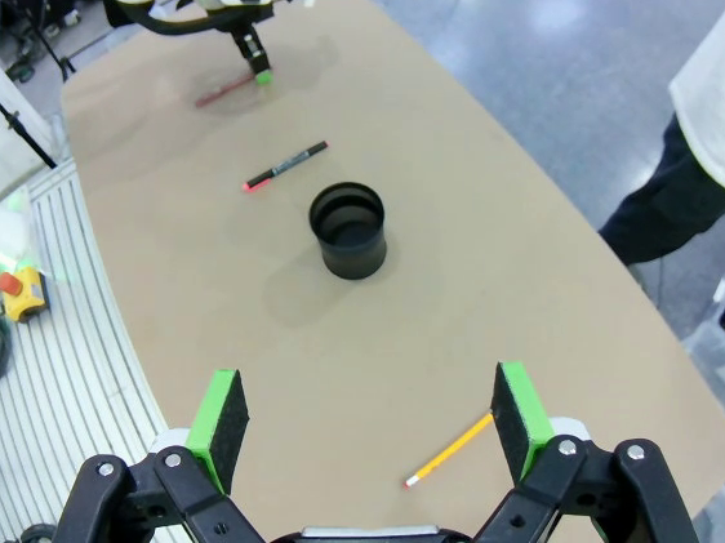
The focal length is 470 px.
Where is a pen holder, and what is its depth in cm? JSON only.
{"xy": [348, 210], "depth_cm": 55.6}
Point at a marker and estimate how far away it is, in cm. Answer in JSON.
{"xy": [259, 181], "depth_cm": 64.0}
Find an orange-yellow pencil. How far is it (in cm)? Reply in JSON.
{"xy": [462, 439], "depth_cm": 48.7}
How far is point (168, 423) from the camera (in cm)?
51.8
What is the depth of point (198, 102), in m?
0.72
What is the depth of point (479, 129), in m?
0.66
